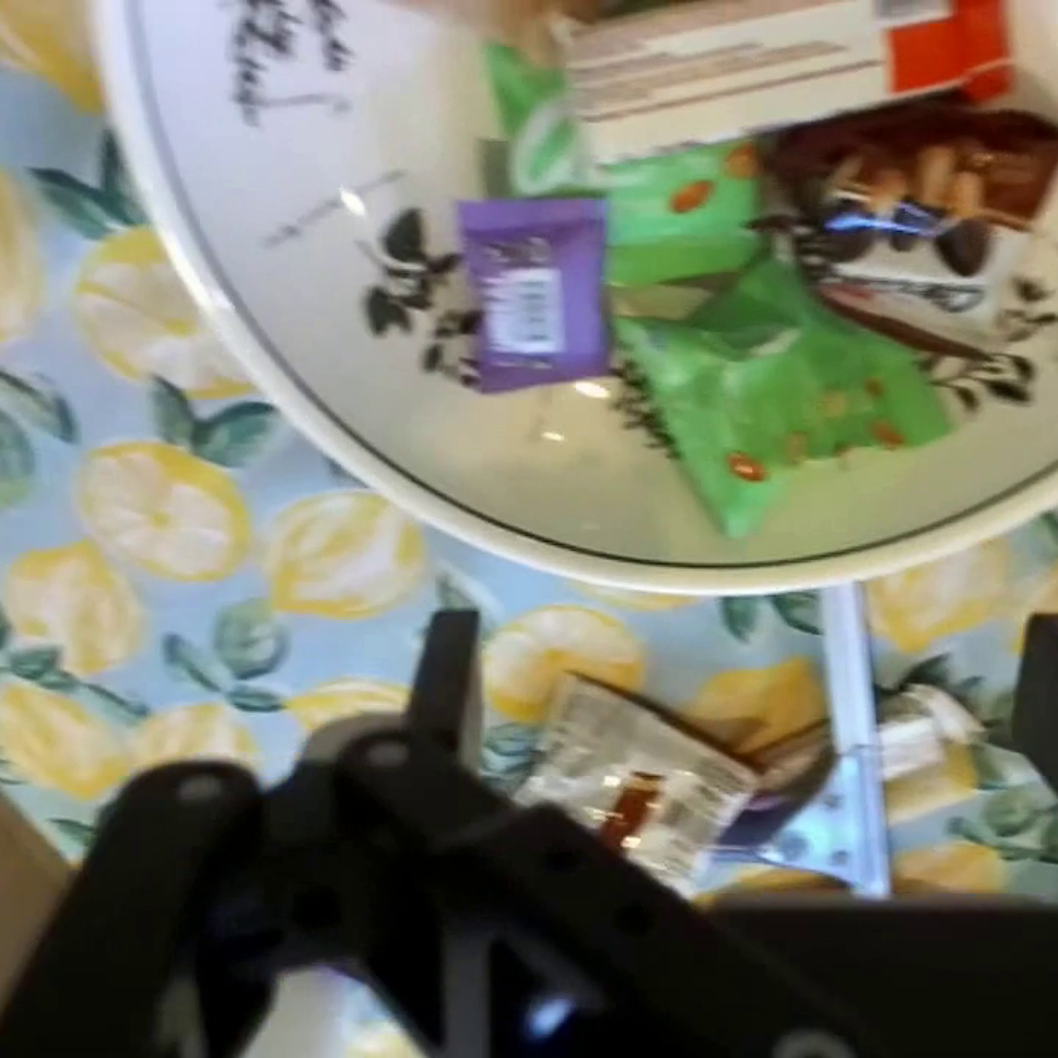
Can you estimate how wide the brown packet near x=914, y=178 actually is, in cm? 8.6 cm
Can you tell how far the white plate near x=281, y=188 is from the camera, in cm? 33.2 cm
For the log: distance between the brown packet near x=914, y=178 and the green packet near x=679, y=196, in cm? 6.9 cm
